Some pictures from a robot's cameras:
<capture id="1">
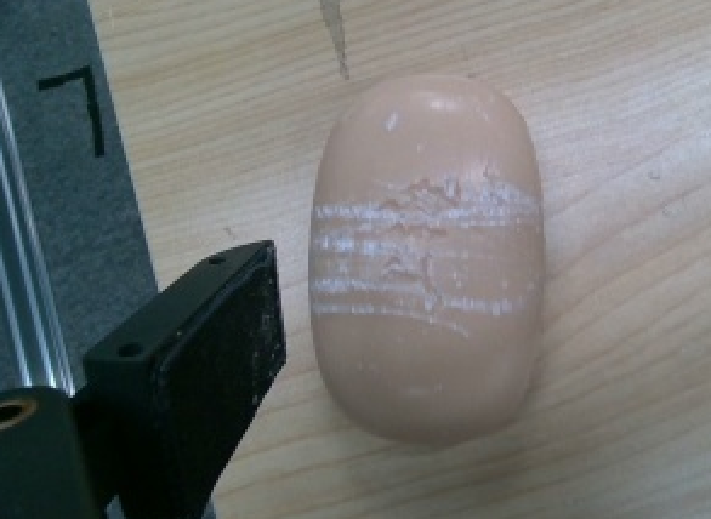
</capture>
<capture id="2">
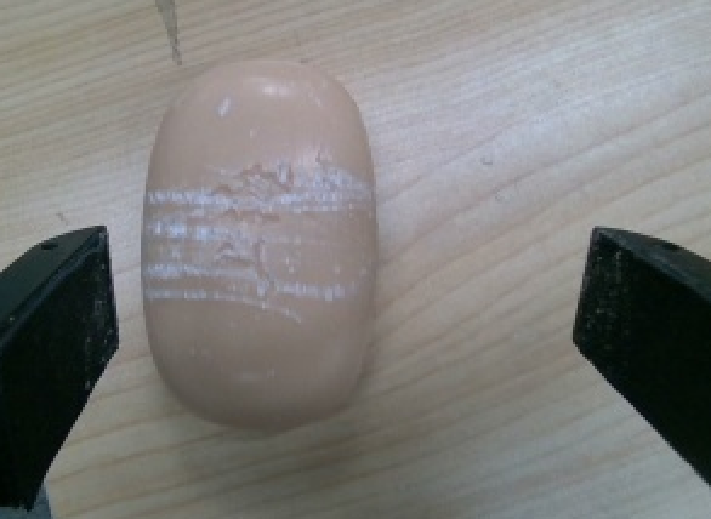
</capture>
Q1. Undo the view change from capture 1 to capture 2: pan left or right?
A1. left

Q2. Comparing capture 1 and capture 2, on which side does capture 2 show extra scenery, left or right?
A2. right

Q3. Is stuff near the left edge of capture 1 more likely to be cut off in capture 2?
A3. yes

